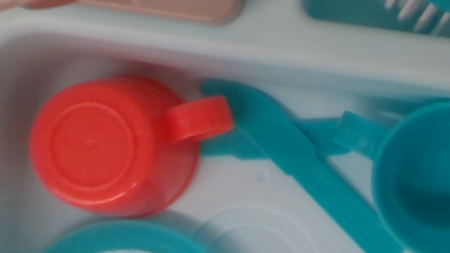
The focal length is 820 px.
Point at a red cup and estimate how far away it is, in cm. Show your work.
Location: (114, 144)
Edge pixels: (35, 123), (197, 164)
Size in the image = √((197 − 35)² + (164 − 123)²) = 167 px
Real size ≈ 6.4 cm
Distance from the camera = focal length × real size ÷ size in the image = 820 × 6.4 ÷ 167 = 31.4 cm
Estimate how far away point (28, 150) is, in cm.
32.7
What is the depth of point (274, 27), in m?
0.27
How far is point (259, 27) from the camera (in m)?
0.27
